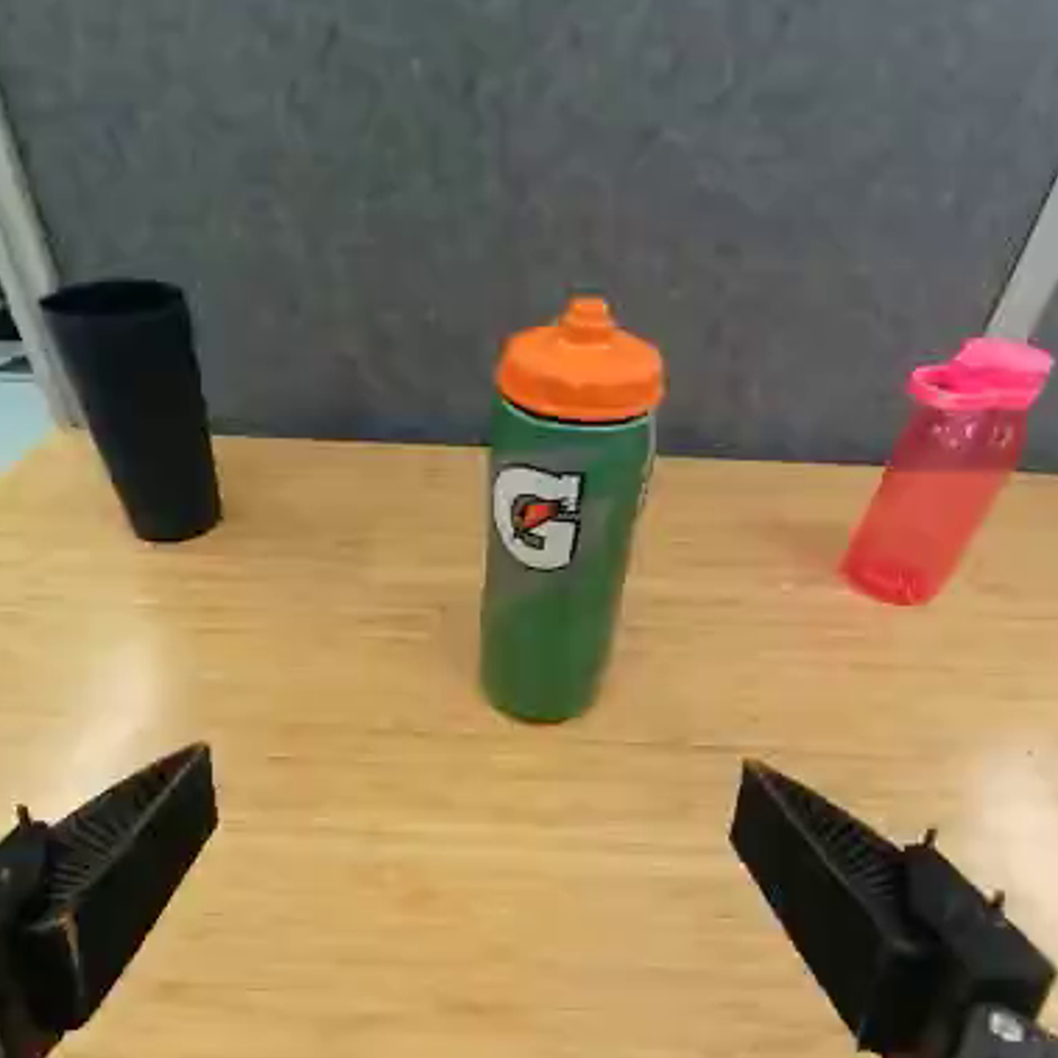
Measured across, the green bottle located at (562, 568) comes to 7 centimetres.
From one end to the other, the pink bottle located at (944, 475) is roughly 17 centimetres.
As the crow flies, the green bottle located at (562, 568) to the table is 19 centimetres.
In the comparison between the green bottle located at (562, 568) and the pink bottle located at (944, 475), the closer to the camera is the green bottle.
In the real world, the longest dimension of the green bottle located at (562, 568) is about 21 centimetres.
